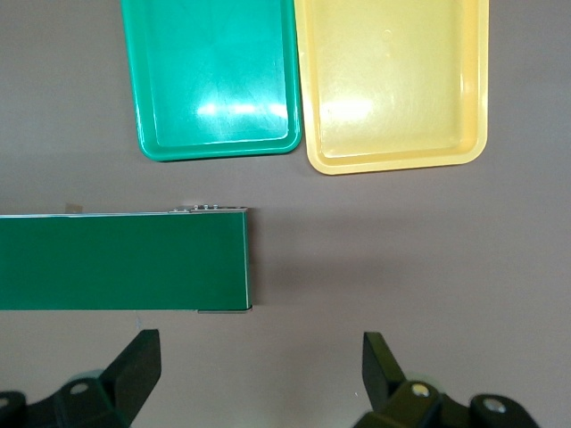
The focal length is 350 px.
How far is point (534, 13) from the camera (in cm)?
49.1
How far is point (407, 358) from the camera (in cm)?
59.4
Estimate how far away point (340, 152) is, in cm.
54.2
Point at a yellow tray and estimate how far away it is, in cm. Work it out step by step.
Pixel: (393, 69)
Endpoints: (302, 87), (486, 87)
Span in the image = 486 - 302 = 184 px
Physical span: about 26.6 cm
Distance from the camera = focal length * physical span / span in the image = 350 * 26.6 / 184 = 50.6 cm
